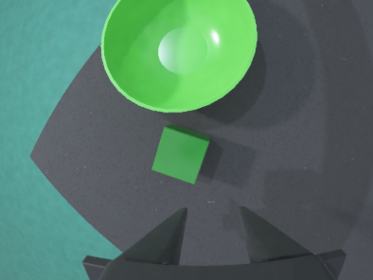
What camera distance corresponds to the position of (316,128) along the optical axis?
0.24 m

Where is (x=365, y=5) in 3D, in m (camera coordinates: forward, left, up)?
(0.201, -0.276, 0.222)

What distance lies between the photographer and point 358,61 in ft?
0.72

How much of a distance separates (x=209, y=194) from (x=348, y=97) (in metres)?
0.24

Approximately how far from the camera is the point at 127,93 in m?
0.20

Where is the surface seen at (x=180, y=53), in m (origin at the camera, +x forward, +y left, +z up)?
(0.244, 0.009, 0.105)

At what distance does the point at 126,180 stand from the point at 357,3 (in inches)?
17.35

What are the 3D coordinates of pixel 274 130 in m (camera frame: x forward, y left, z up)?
(0.248, -0.109, 0.013)

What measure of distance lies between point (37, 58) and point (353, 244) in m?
1.52

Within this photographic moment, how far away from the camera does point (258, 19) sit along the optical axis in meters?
0.23

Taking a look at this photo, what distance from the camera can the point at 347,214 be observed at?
0.822ft

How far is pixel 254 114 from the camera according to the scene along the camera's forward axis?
0.25 m

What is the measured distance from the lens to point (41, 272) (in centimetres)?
121.2

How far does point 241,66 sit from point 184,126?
0.10 m

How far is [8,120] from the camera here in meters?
1.05

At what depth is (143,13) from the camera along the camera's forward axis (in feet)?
0.71
